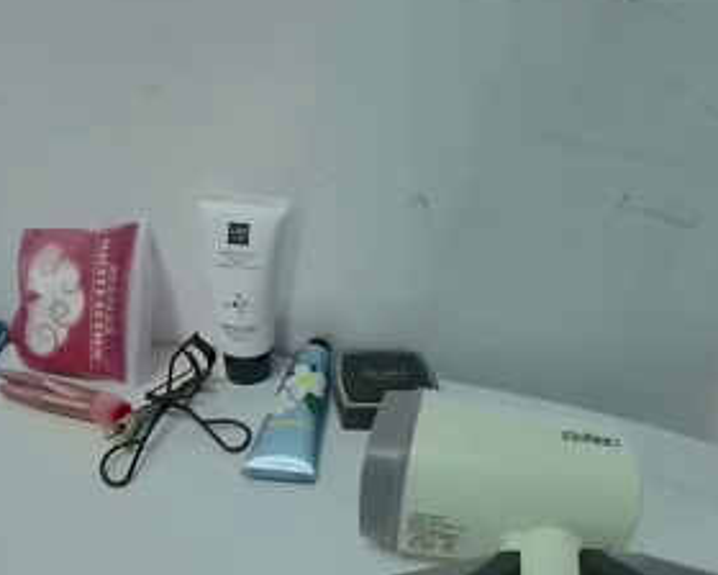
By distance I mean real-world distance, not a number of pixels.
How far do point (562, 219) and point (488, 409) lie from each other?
18.1cm

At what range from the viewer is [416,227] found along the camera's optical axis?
0.27m

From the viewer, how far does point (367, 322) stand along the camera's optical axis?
0.969 feet

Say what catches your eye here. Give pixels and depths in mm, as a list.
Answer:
- hair dryer [493,473]: 125 mm

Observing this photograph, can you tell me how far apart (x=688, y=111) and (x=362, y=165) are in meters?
0.25

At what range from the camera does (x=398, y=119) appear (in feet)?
0.81

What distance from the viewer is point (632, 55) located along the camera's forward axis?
21.6 cm

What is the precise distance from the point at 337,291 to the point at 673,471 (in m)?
0.28

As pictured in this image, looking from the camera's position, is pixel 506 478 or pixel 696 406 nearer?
pixel 506 478

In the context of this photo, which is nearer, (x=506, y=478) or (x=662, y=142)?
(x=506, y=478)

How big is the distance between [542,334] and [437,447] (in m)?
0.20

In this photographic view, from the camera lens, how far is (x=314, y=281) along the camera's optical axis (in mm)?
287

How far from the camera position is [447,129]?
0.814 feet

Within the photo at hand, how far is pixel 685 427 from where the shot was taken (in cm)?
33.0

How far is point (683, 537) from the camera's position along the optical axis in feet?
0.45

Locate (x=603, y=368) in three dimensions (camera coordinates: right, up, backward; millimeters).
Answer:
(221, -71, -303)

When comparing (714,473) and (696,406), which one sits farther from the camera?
(696,406)

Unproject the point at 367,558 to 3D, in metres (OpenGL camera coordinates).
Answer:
(-0.005, -0.120, -0.157)
